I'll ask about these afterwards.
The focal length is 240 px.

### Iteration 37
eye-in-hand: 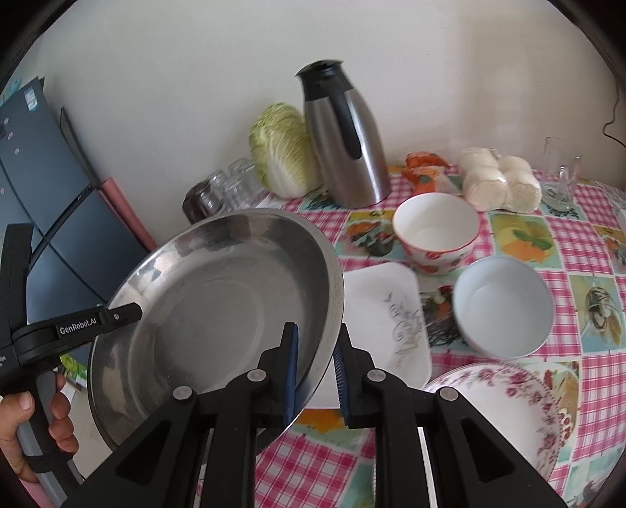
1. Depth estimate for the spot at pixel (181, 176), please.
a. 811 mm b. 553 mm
a. 811 mm
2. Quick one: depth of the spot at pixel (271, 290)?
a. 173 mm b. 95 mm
a. 173 mm
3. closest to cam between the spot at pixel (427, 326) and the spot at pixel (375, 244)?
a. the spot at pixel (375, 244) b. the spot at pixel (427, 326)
b. the spot at pixel (427, 326)
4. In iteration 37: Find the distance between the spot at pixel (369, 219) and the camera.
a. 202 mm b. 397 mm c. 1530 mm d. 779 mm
b. 397 mm
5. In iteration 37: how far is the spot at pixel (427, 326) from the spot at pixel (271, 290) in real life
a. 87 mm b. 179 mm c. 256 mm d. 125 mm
b. 179 mm

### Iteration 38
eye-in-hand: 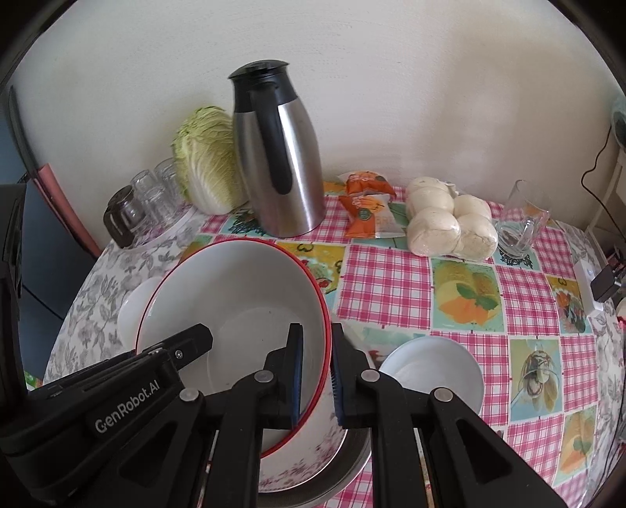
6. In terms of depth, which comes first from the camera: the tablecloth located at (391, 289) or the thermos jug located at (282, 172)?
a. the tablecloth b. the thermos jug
b. the thermos jug
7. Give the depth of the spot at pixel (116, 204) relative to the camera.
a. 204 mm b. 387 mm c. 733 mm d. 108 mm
b. 387 mm
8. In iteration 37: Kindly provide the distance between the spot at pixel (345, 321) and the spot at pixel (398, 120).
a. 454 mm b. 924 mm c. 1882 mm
a. 454 mm
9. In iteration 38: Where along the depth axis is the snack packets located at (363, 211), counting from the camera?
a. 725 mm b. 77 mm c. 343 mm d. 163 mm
c. 343 mm
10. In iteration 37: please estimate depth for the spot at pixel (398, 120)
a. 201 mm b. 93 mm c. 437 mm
c. 437 mm
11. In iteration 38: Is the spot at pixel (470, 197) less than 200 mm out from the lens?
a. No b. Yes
a. No
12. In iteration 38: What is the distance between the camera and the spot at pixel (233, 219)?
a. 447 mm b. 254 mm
a. 447 mm
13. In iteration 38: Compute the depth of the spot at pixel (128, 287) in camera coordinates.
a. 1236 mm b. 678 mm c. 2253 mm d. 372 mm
d. 372 mm
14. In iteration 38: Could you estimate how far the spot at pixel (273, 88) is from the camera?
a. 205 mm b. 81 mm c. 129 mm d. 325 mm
a. 205 mm
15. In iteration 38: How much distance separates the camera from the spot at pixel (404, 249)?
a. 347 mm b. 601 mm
a. 347 mm
